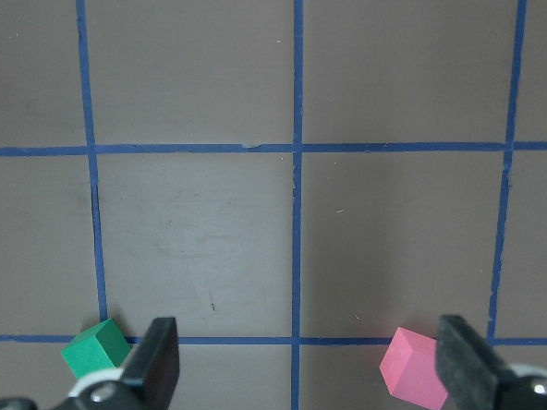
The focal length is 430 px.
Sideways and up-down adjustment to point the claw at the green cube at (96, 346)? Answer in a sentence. Move 21.8 centimeters to the left and 16.7 centimeters down to align with the green cube at (96, 346).
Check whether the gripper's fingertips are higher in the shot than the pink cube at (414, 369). Yes.
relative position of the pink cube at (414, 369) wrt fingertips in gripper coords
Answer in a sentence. Head 13.3 centimeters to the right, 18.4 centimeters down and 28.0 centimeters forward.
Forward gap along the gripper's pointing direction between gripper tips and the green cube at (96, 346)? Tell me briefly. Something like 29.1 centimeters.
